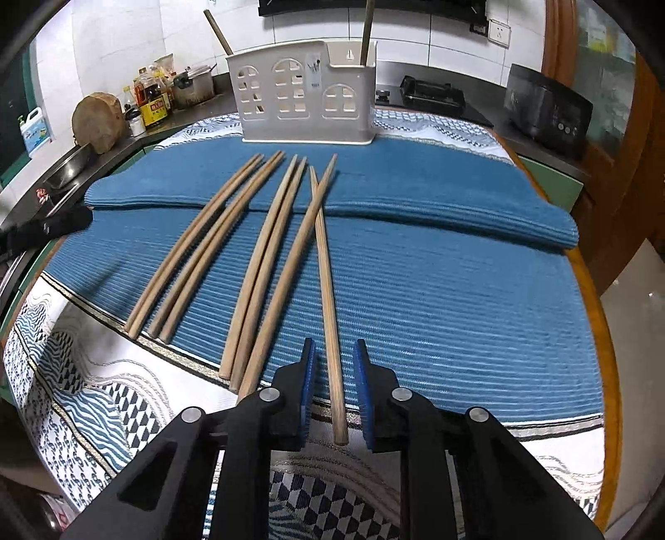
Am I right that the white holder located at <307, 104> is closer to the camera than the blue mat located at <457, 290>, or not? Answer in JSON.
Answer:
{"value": false}
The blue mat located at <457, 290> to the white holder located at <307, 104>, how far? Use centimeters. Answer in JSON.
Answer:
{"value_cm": 26.9}
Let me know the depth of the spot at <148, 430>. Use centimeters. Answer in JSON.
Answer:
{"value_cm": 10.3}
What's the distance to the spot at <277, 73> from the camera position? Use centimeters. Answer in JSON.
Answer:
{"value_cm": 22.6}
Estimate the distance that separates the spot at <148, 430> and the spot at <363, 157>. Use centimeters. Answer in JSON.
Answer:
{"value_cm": 31.7}
